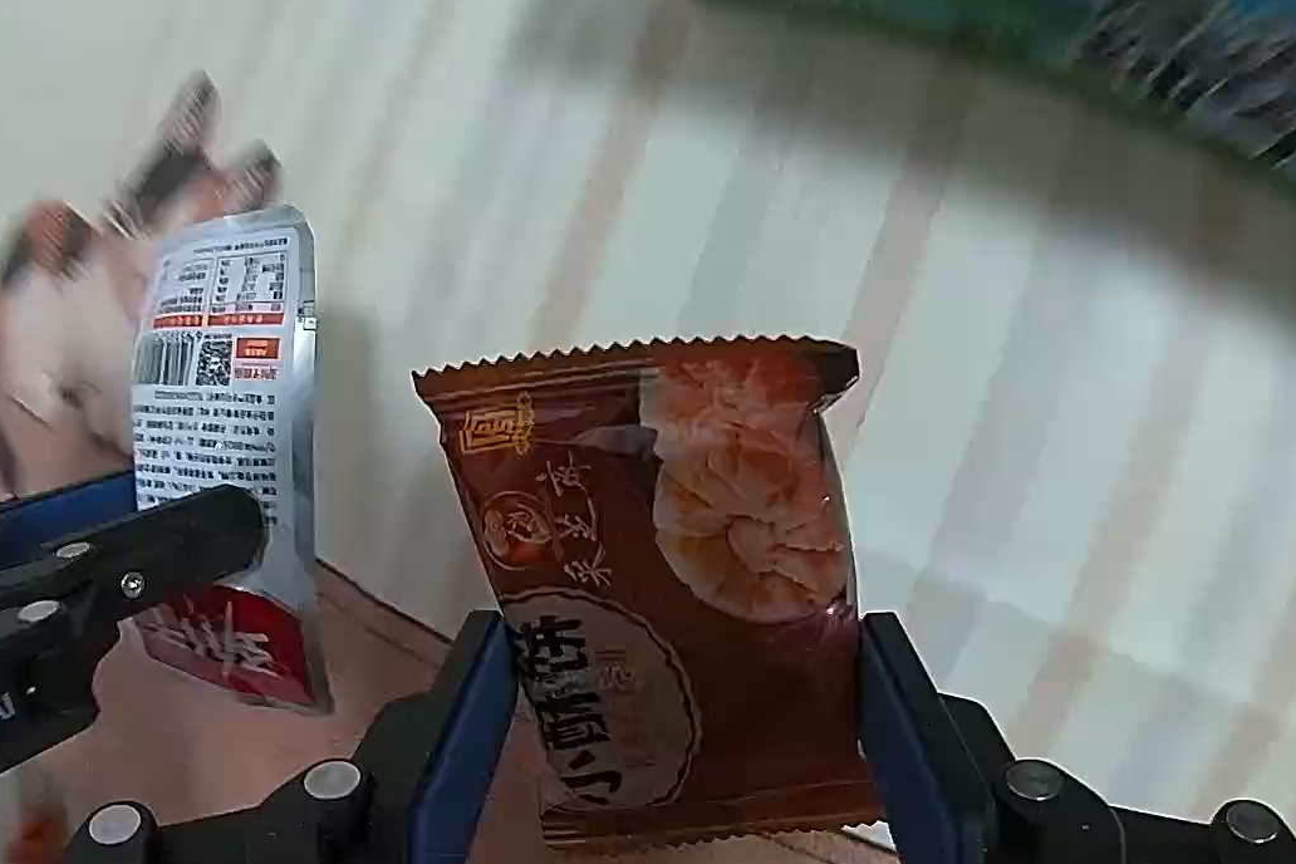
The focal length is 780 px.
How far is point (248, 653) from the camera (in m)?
0.168
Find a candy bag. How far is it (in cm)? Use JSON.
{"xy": [229, 317], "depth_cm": 16.5}
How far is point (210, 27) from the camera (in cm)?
27.8
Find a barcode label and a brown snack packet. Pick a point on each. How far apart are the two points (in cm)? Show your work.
Barcode label: pixel (166, 351), depth ≈ 16.7 cm
Brown snack packet: pixel (654, 509), depth ≈ 10.7 cm
Difference in the image plane ≈ 13.3 cm
Depth difference = 16.7 − 10.7 = 6.0 cm
Distance = √(difference in the image plane² + depth difference²) = √(13.3² + 6.0²) = 14.6 cm
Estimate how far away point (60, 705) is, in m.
0.097
